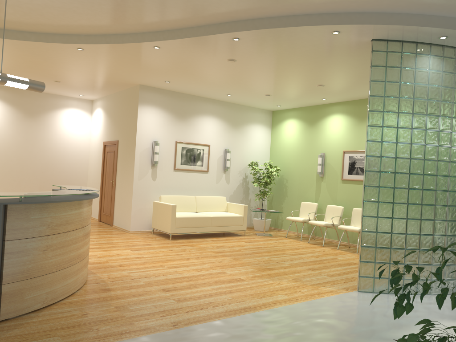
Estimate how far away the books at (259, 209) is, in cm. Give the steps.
Edge pixels: (251, 210), (264, 210)
Real span ≈ 32.8 cm
Span in pixels = 264 − 251 = 13 px
Focal length ≈ 390 px
Distance from the camera = focal length × real span ÷ span in pixels = 390 × 32.8 ÷ 13 = 984.0 cm
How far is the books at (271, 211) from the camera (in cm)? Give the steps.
Edge pixels: (262, 211), (280, 211)
Real span ≈ 44.6 cm
Span in pixels = 280 − 262 = 18 px
Distance from the camera = focal length × real span ÷ span in pixels = 390 × 44.6 ÷ 18 = 966.3 cm
